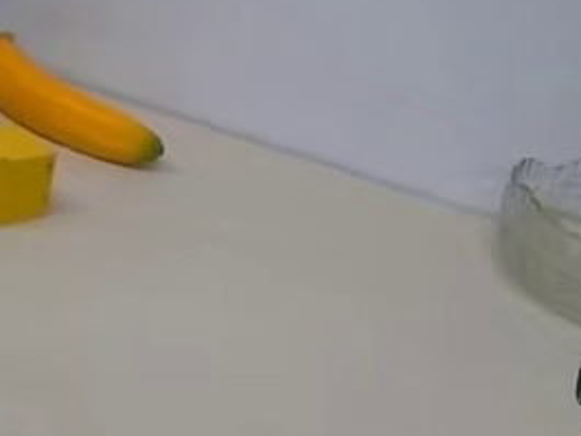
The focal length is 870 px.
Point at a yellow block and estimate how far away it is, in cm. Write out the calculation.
Pixel: (3, 171)
Edge pixels: (3, 125), (3, 224)
Size in pixels = 224 - 125 = 99 px
True size ≈ 5.7 cm
Depth = focal length * true size / size in pixels = 870 * 5.7 / 99 = 50.1 cm
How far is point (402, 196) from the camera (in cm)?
71.5
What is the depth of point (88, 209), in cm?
53.3
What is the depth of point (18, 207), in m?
0.490
